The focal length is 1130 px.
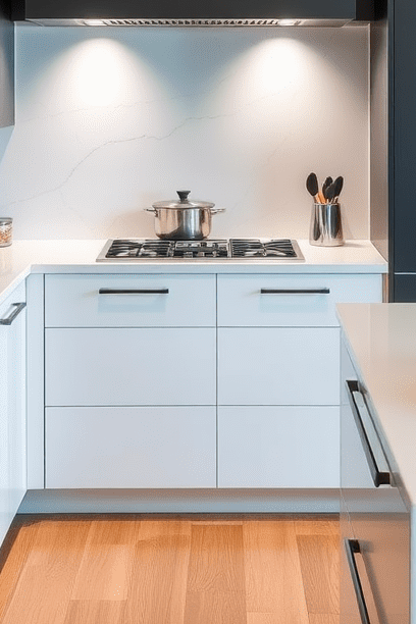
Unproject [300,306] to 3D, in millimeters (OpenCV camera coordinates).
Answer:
(317, -22, 3899)

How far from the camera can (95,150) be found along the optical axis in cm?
441

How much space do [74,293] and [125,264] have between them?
8.0 inches

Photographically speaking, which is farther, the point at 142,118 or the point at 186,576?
the point at 142,118

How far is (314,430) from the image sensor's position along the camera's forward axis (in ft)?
13.1

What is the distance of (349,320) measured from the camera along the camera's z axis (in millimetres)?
2573

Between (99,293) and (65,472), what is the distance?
63 centimetres

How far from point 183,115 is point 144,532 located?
1571 mm

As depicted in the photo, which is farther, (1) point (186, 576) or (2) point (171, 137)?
(2) point (171, 137)

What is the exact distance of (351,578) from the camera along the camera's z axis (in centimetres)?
240

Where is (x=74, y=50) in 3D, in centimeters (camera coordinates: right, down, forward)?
(-52, -102, 433)

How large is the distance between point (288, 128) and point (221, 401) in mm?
1135

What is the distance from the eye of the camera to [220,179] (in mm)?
4434

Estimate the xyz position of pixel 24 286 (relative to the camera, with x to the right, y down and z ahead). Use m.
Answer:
(-0.62, -0.09, 3.86)

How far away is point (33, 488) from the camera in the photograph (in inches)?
158

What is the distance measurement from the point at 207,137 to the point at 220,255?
647 mm

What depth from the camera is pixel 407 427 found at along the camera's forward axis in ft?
5.77

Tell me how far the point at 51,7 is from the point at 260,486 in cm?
180

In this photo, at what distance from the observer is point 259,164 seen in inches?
174

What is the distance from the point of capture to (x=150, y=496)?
413cm
